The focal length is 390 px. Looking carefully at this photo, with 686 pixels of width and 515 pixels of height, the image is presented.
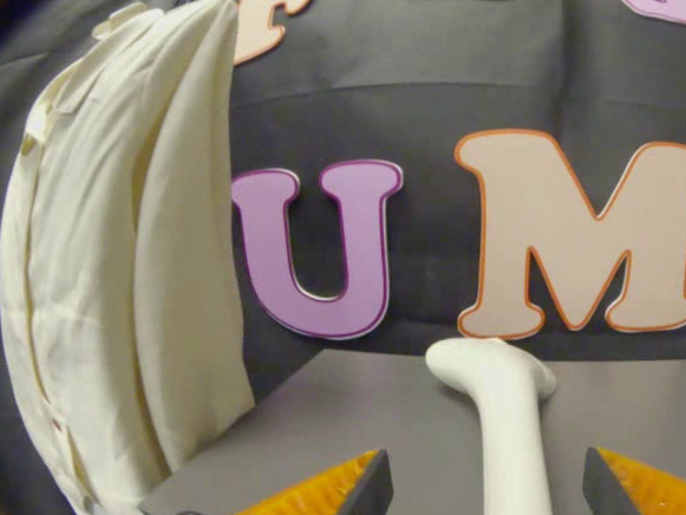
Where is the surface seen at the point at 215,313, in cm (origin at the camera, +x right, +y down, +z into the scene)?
(-10.2, 4.4, 28.8)

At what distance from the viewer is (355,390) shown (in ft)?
1.176

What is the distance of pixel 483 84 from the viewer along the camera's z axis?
45.9cm

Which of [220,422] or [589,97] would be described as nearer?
[220,422]

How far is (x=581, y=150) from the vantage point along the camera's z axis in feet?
1.370

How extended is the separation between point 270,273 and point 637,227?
1.794ft

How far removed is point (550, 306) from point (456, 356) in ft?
0.804

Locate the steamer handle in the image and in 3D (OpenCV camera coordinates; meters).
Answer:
(516,467), at (0.078, 0.120, 0.151)

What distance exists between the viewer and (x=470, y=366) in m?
0.268

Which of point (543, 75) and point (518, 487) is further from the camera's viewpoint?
point (543, 75)

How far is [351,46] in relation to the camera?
52.6 cm

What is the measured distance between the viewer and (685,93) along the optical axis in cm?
34.9

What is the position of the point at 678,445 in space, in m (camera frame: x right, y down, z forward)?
(0.224, 0.154, 0.163)

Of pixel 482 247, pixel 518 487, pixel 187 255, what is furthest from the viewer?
pixel 482 247

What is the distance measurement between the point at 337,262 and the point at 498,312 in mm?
246

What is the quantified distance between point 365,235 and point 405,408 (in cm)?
29.8

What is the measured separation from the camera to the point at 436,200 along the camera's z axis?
19.55 inches

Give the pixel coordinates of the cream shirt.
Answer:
(110, 266)

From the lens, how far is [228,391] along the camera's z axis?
0.297 meters
